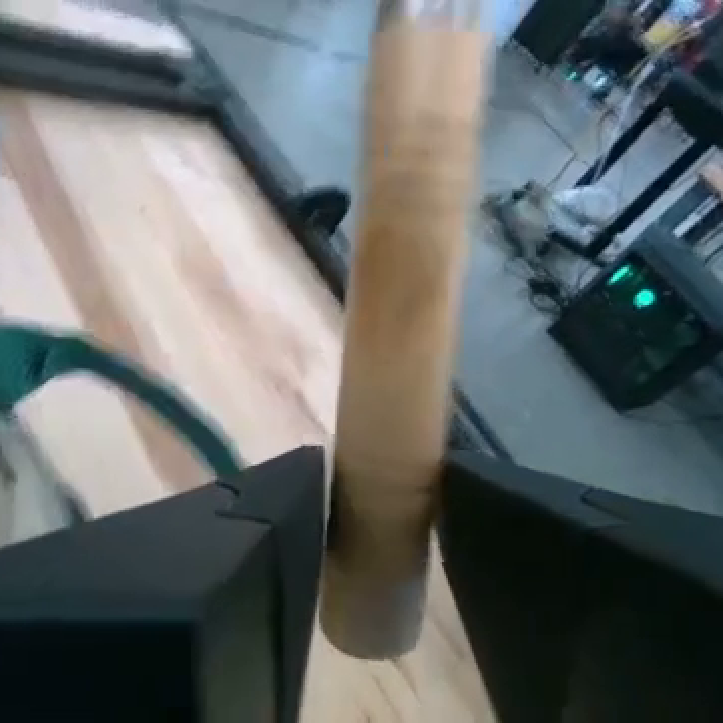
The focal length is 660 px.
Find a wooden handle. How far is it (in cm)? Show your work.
Pixel: (384, 462)
Edges: (345, 325), (455, 336)
Size in pixels = √((455 - 345)² + (336 - 325)²) = 111 px
True size ≈ 1.5 cm
Distance from the camera = focal length × true size / size in pixels = 660 × 1.5 / 111 = 8.9 cm
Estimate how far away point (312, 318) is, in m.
0.526
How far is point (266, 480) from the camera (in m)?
0.078
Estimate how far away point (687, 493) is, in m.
2.587
